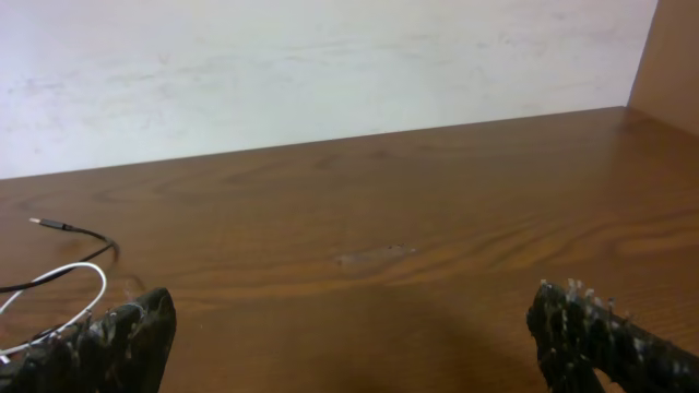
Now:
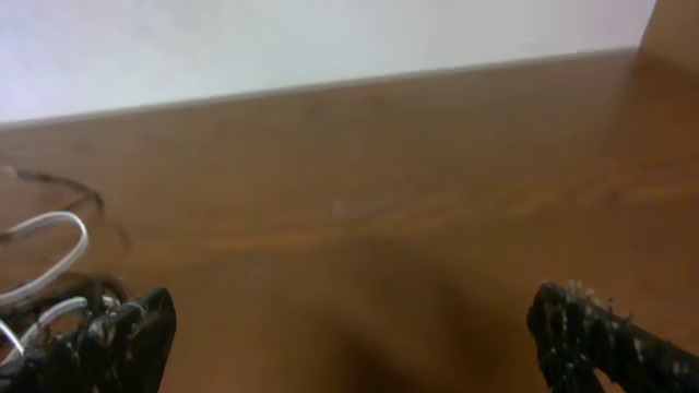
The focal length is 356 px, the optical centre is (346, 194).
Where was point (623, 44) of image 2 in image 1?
[611, 103]
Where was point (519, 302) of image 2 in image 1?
[522, 355]
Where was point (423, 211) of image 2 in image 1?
[426, 263]
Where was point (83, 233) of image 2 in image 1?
[103, 282]
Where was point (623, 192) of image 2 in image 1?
[619, 245]
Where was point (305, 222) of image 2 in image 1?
[313, 273]
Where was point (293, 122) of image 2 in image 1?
[302, 176]
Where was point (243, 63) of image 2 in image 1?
[256, 121]
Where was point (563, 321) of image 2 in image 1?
on the gripper
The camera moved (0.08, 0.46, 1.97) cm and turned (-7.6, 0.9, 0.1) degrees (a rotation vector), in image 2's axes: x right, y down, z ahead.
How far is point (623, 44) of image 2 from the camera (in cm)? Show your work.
Match in image 1: (611, 103)
Lens distortion: small
Corrected for the turn = (611, 103) rotated by (7.6, -0.9, -0.1) degrees = (614, 52)
Disparity in x = 614 - 623 = -9 px, too small to triangulate
Depth by eye ≈ 59.9 cm
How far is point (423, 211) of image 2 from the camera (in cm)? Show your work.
Match in image 1: (426, 263)
Lens distortion: small
Corrected for the turn = (426, 263) rotated by (7.6, -0.9, -0.1) degrees = (419, 215)
Disparity in x = 419 - 423 = -4 px, too small to triangulate
Depth by eye ≈ 33.5 cm
